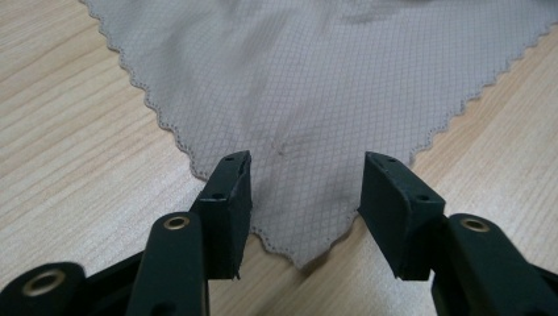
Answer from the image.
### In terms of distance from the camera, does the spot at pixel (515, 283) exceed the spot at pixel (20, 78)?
no

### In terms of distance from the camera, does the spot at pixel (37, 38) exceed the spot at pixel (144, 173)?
yes

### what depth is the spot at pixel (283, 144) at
It's 12.2cm away.

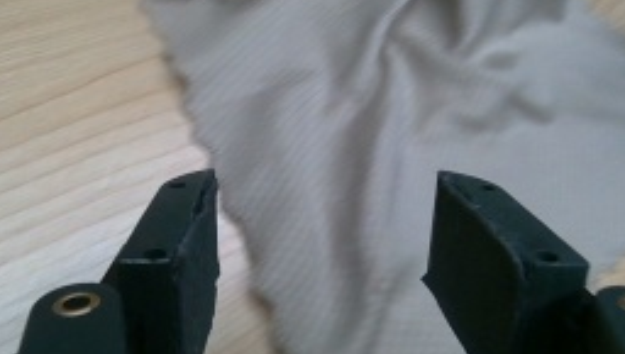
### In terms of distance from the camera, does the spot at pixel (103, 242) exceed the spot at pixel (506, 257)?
yes

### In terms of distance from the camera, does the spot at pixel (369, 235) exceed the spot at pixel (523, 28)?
no

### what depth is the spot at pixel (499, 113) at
It's 22.0cm away.

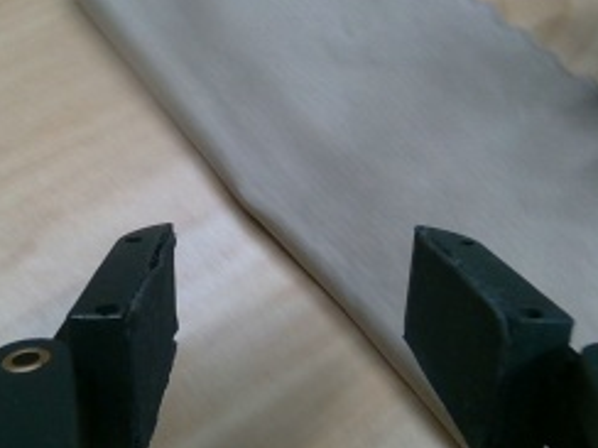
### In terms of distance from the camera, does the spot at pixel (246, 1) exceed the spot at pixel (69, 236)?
yes

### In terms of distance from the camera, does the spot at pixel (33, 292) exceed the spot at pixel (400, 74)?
no

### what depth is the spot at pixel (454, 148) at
It's 16.4cm away.

